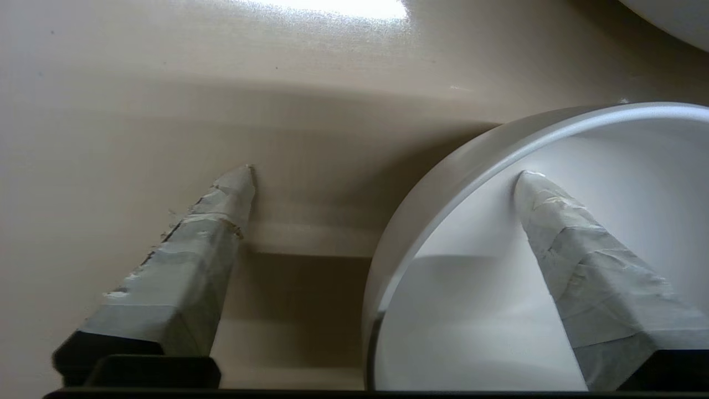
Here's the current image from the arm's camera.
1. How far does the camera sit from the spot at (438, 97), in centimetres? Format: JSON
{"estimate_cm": 23.9}
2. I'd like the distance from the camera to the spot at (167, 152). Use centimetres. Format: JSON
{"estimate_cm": 24.6}
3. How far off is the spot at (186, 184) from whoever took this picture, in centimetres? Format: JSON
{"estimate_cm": 25.4}
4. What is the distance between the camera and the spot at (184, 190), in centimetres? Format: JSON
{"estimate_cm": 25.5}
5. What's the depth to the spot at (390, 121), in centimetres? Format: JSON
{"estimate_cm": 23.6}
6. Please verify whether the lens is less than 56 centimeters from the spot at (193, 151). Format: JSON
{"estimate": true}
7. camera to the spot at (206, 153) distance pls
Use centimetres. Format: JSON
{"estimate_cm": 25.0}
